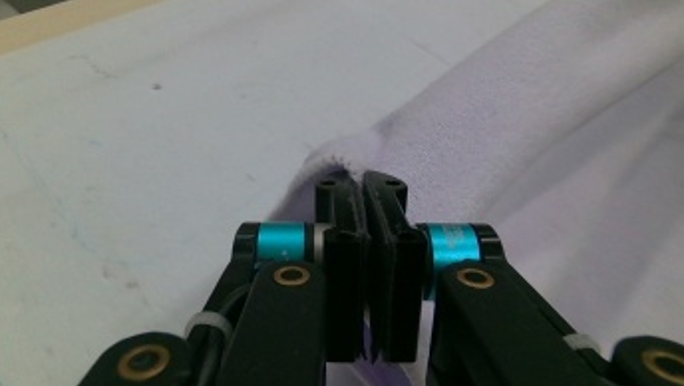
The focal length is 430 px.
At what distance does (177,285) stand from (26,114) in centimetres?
15.7

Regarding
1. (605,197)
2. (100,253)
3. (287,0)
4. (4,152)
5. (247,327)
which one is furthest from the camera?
(287,0)

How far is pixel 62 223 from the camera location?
0.689 feet

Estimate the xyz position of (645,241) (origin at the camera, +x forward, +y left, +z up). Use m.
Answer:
(0.257, -0.173, -0.028)

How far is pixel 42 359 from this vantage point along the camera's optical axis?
172mm

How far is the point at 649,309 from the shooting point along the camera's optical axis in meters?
0.230

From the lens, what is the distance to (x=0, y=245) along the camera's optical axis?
0.198 m

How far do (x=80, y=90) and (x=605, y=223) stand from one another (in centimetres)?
33.6

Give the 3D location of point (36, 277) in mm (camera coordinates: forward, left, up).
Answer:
(192, 142, -39)

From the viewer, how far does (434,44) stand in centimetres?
35.6

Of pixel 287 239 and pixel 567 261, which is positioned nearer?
pixel 287 239

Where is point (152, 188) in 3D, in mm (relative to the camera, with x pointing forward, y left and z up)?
(231, 105, 3)

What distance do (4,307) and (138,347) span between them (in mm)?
176

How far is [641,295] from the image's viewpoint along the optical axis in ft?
0.769

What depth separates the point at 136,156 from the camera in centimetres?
24.3

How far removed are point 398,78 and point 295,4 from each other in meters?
0.122

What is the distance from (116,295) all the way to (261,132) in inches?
4.96

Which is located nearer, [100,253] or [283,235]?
[283,235]

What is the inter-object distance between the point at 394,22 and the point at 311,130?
0.507 ft

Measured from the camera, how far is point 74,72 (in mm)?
279

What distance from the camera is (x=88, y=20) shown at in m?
0.319

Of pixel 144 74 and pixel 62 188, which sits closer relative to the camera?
pixel 62 188

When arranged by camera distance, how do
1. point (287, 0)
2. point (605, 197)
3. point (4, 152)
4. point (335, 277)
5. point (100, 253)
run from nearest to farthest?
1. point (335, 277)
2. point (100, 253)
3. point (4, 152)
4. point (605, 197)
5. point (287, 0)
